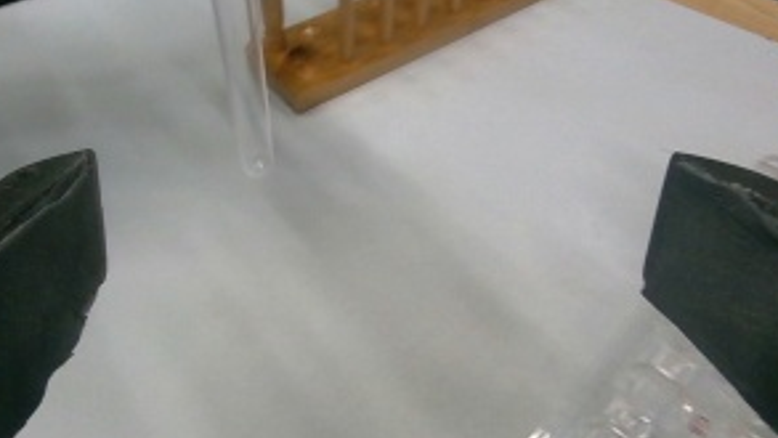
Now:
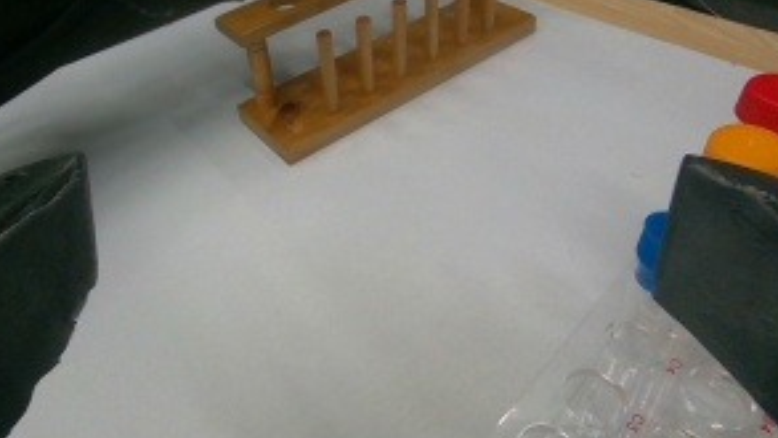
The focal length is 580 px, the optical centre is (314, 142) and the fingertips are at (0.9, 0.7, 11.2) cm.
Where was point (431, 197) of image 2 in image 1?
[450, 159]
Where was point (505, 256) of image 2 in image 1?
[529, 228]
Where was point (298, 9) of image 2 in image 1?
out of view
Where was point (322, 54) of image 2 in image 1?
out of view
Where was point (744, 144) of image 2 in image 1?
out of view
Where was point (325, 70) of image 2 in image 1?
[342, 13]
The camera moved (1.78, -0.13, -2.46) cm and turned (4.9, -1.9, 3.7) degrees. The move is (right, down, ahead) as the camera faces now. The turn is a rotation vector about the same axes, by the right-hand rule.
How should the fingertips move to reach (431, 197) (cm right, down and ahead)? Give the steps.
Match in image 1: (450, 159)
Lens distortion: small
Corrected for the turn = (450, 159) rotated by (-4.9, 1.9, -3.7) degrees = (474, 200)
Shift in x = 474 − 431 = 43 px
Pixels from centre = 474 − 314 = 160 px
Depth = (focal length × move right − pixels from centre × move ahead) ÷ shift = (580 × 1.78 − 160 × (-2.46)) ÷ 43 = (1032.4 − (-393.6)) ÷ 43 = 1426 ÷ 43 = 33.2 cm
Right of the camera = (x − centre x) × depth ÷ focal length = (431 − 314) × 33.2 ÷ 580 = 6.7 cm
Down from the camera = (y − centre y) × depth ÷ focal length = (197 − 142) × 33.2 ÷ 580 = 3.1 cm
Offset = (right, down, depth) − fingertips = (6.7, 3.1, 33.2) − (0.9, 0.7, 11.2) = (5.8, 2.4, 22.0) cm
If I closed now, would that point be between the fingertips? no
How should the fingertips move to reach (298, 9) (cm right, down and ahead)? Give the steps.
Match in image 1: out of view, so can't triangulate
Estimated depth ≈ 36.2 cm
Right of the camera = (x − centre x) × depth ÷ focal length = (298 − 314) × 36.2 ÷ 580 = -1.0 cm
Down from the camera = (y − centre y) × depth ÷ focal length = (9 − 142) × 36.2 ÷ 580 = -8.3 cm
Offset = (right, down, depth) − fingertips = (-1.0, -8.3, 36.2) − (0.9, 0.7, 11.2) = (-1.9, -9.0, 25.0) cm
If I closed now, would that point be between the fingertips? no
